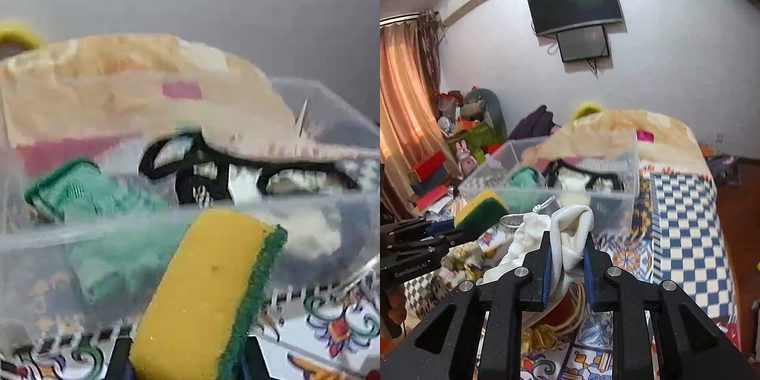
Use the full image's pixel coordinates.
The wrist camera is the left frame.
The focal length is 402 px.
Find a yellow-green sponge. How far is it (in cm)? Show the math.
Pixel: (208, 304)
Edges: (156, 288), (253, 323)
Size in pixels = √((253 − 156)² + (323 − 288)²) = 103 px
True size ≈ 3.0 cm
Depth = focal length × true size ÷ size in pixels = 402 × 3.0 ÷ 103 = 11.7 cm
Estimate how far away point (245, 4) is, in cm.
148.1
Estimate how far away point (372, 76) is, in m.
1.983
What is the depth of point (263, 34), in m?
1.615
